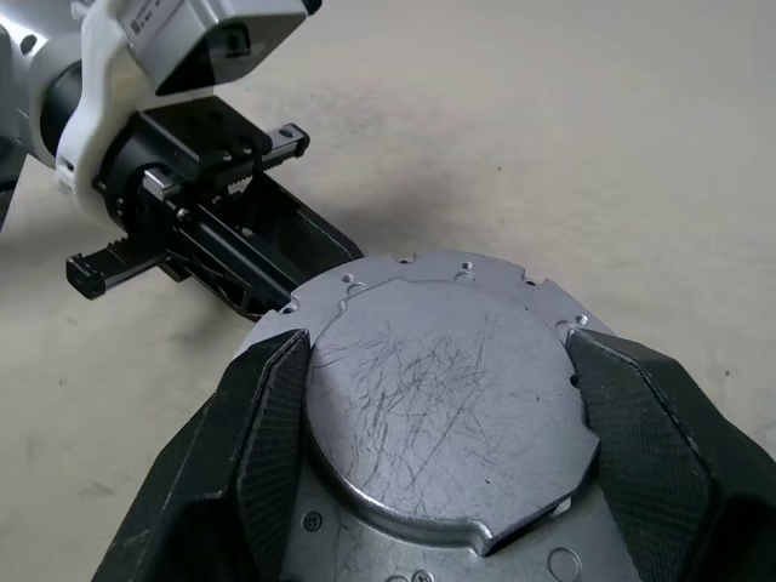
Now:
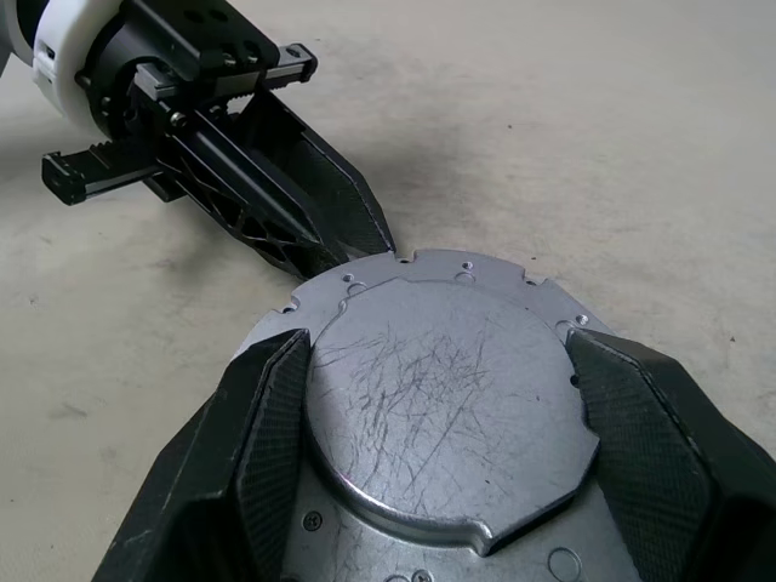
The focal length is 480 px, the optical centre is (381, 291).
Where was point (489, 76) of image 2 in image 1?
[478, 117]
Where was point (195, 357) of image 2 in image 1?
hidden
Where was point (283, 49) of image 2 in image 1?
[276, 133]
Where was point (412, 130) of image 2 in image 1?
[406, 180]
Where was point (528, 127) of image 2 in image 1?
[517, 167]
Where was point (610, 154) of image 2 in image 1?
[599, 187]
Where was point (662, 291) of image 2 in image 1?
[655, 327]
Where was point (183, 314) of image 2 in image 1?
[197, 386]
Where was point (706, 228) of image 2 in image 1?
[697, 257]
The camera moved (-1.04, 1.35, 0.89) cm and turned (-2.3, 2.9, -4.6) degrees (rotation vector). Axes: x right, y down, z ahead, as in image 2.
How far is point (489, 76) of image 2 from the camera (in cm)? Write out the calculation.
Same point in image 1: (478, 117)
Lens distortion: small
Corrected for the turn = (478, 117) rotated by (2.3, -2.9, 4.6) degrees = (469, 104)
Shift in y = 104 − 76 = 28 px
Pixels from centre = 104 − 291 = -187 px
Depth = (focal length × move down − pixels from centre × move ahead) ÷ shift = (480 × 1.35 − (-187) × 0.89) ÷ 28 = (648 − (-166.43)) ÷ 28 = 814.43 ÷ 28 = 29.1 cm
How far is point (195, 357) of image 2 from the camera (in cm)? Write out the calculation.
Same point in image 1: hidden, so can't triangulate
Depth by eye ≈ 14.5 cm
